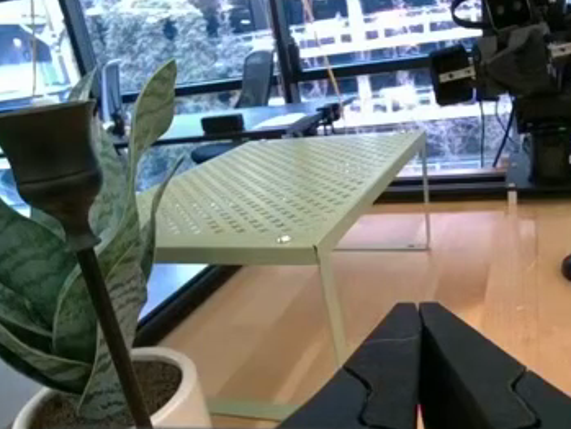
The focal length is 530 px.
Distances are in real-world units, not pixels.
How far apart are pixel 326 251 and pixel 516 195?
1.572 feet

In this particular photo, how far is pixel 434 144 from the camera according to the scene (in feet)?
11.256

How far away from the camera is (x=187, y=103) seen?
3.883 meters

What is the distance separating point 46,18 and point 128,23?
60.1cm

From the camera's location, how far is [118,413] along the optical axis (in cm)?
29.9

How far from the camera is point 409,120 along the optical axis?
345.4cm

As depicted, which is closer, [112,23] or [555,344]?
[555,344]

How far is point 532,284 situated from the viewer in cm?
47.5

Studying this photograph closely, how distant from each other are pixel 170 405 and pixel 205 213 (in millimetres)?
148

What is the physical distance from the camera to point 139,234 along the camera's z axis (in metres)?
0.275

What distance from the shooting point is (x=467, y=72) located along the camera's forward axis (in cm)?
57.5

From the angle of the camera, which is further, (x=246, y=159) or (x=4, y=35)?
(x=4, y=35)

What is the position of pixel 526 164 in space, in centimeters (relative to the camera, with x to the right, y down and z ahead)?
(35.8, -7.5, 75.1)

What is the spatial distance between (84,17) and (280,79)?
145.9 centimetres

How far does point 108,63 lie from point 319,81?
1480 millimetres

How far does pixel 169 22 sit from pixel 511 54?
11.819ft

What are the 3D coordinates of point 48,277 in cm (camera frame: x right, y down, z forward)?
(-11.3, 3.1, 27.5)

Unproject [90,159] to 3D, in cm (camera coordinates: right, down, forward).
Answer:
(-5.9, -1.7, 17.4)

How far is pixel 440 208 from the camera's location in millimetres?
718

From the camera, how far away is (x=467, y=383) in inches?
2.62

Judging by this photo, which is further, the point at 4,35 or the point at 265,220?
the point at 4,35

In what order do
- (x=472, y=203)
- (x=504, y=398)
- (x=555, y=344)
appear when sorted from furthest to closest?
(x=472, y=203) > (x=555, y=344) > (x=504, y=398)

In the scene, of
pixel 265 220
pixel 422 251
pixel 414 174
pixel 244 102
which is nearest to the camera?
pixel 265 220
